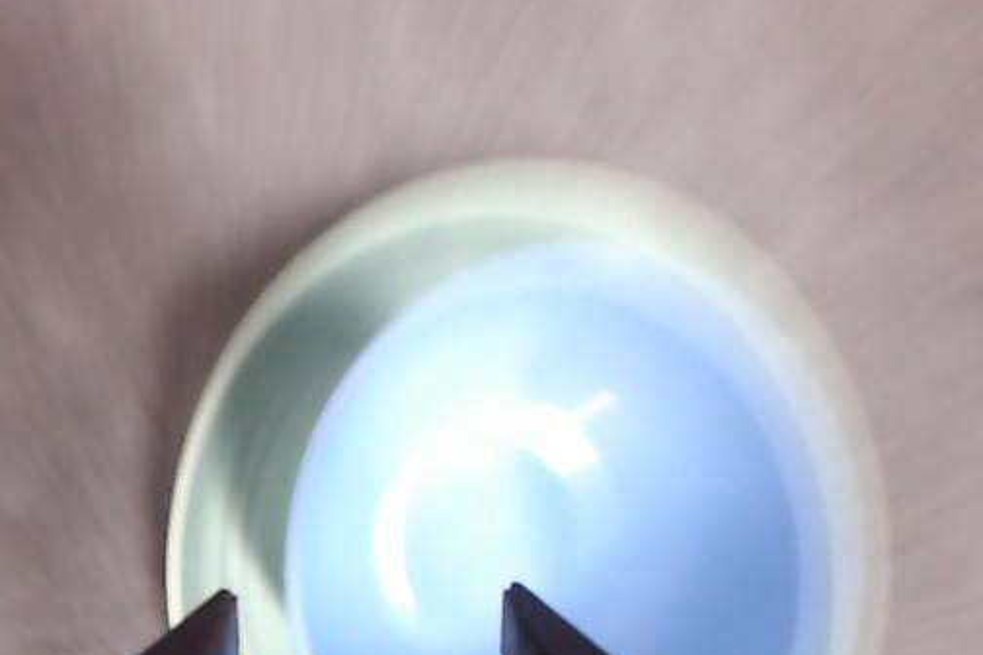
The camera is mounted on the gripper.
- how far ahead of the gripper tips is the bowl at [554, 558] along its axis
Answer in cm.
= 13.3
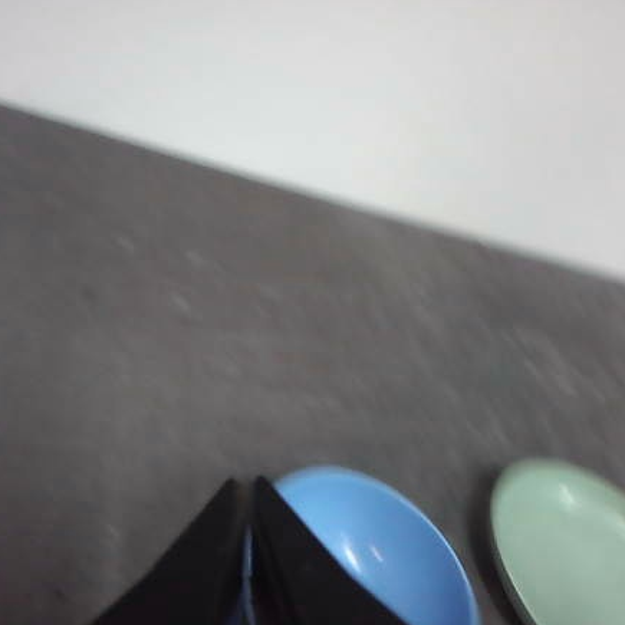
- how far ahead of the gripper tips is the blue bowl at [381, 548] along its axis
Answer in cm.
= 23.0
